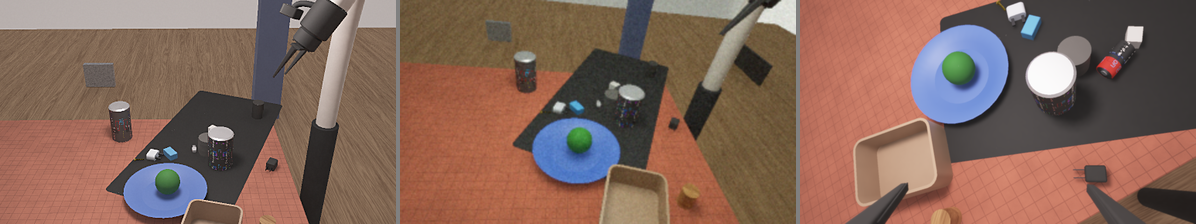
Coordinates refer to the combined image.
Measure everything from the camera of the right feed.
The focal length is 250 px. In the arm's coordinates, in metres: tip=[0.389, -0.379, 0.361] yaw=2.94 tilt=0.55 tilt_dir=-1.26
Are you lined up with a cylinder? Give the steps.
Cylinder: at (947, 216)
Where the gripper would land: (1050, 182)
Gap right in the picture ≈ -0.169 m
Gap up in the picture ≈ -0.056 m
Picture right, in the arm's axes = (cos(yaw), sin(yaw)) = (cos(2.94), sin(2.94)) = (-0.980, 0.200)
Picture up, in the arm's axes = (-sin(yaw), cos(yaw)) = (-0.200, -0.980)
Move = gap right · picture right + gap up · picture up = -0.169 · (-0.980, 0.200) + (-0.056) · (-0.200, -0.980) = (0.177, 0.021) m
New position = tip + move = (0.389, -0.379) + (0.177, 0.021) = (0.566, -0.358) m
Length of the move = √(0.177² + 0.021²) = 0.178 m
Lined up (within 0.02 m)? 0.178 ≥ 0.02, so no
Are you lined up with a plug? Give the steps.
Plug: at (1094, 174)
Where the gripper would land: (1050, 182)
Gap right in the picture ≈ 0.072 m
Gap up in the picture ≈ 0.015 m
Picture right, in the arm's axes = (cos(yaw), sin(yaw)) = (cos(2.94), sin(2.94)) = (-0.980, 0.200)
Picture up, in the arm's axes = (-sin(yaw), cos(yaw)) = (-0.200, -0.980)
Move = gap right · picture right + gap up · picture up = 0.072 · (-0.980, 0.200) + 0.015 · (-0.200, -0.980) = (-0.074, 0.000) m
New position = tip + move = (0.389, -0.379) + (-0.074, 0.000) = (0.315, -0.379) m
Length of the move = √((-0.074)² + 0.000²) = 0.074 m
Lined up (within 0.02 m)? 0.074 ≥ 0.02, so no
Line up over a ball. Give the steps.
Ball: at (958, 68)
Where the gripper would land: (1050, 182)
Gap right in the picture ≈ -0.155 m
Gap up in the picture ≈ 0.205 m
Picture right, in the arm's axes = (cos(yaw), sin(yaw)) = (cos(2.94), sin(2.94)) = (-0.980, 0.200)
Picture up, in the arm's axes = (-sin(yaw), cos(yaw)) = (-0.200, -0.980)
Move = gap right · picture right + gap up · picture up = -0.155 · (-0.980, 0.200) + 0.205 · (-0.200, -0.980) = (0.111, -0.232) m
New position = tip + move = (0.389, -0.379) + (0.111, -0.232) = (0.500, -0.611) m
Length of the move = √(0.111² + (-0.232)²) = 0.257 m
Already lined up (within 0.02 m)? 0.257 ≥ 0.02, so no
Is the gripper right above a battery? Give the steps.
Battery: at (1116, 59)
Where the gripper would land: (1050, 182)
Gap right in the picture ≈ 0.121 m
Gap up in the picture ≈ 0.203 m
Picture right, in the arm's axes = (cos(yaw), sin(yaw)) = (cos(2.94), sin(2.94)) = (-0.980, 0.200)
Picture up, in the arm's axes = (-sin(yaw), cos(yaw)) = (-0.200, -0.980)
Move = gap right · picture right + gap up · picture up = 0.121 · (-0.980, 0.200) + 0.203 · (-0.200, -0.980) = (-0.159, -0.175) m
New position = tip + move = (0.389, -0.379) + (-0.159, -0.175) = (0.230, -0.554) m
Length of the move = √((-0.159)² + (-0.175)²) = 0.236 m
Lined up (within 0.02 m)? 0.236 ≥ 0.02, so no
